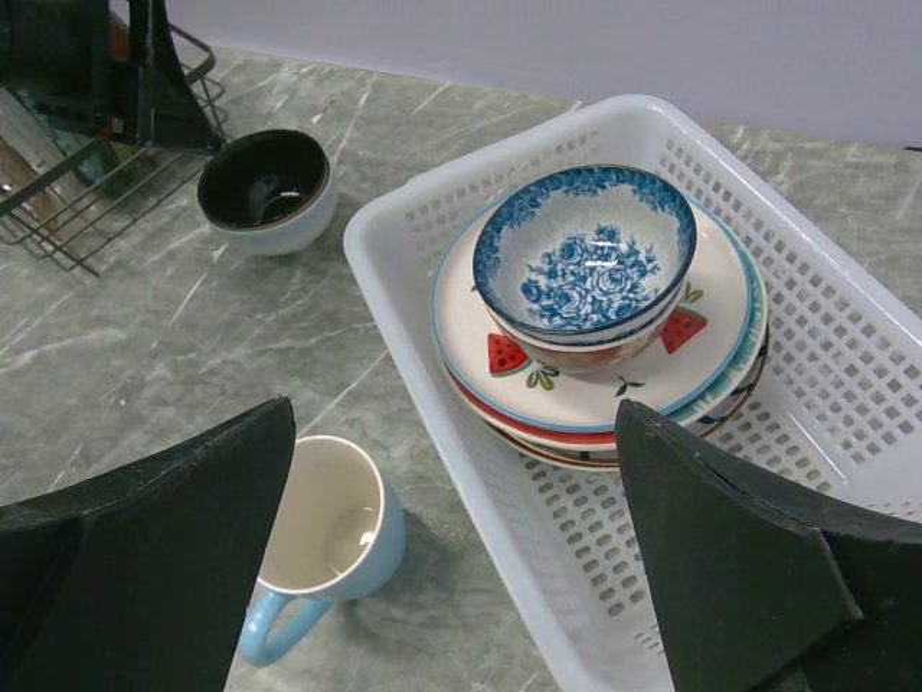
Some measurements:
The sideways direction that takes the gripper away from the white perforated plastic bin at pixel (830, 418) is left.
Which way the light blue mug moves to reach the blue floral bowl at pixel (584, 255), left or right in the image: right.
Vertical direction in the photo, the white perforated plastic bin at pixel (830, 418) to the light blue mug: down.
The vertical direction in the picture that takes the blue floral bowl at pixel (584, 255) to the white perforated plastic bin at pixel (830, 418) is down.
